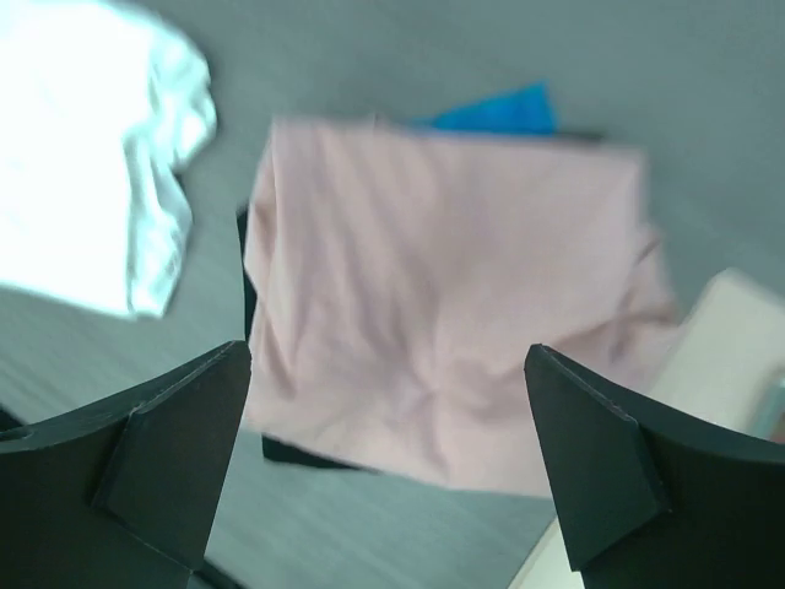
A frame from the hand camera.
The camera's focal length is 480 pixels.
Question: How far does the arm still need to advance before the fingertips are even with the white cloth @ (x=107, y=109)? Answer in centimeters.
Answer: Along where the gripper points, the separation between its tips and the white cloth @ (x=107, y=109) is 23.8 cm.

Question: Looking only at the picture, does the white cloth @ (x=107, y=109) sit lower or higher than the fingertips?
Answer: The white cloth @ (x=107, y=109) is higher in the picture.

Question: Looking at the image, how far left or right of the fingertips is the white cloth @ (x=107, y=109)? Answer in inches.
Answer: The arm's lateral step to align the jaws with the white cloth @ (x=107, y=109) is 8.1 in left.

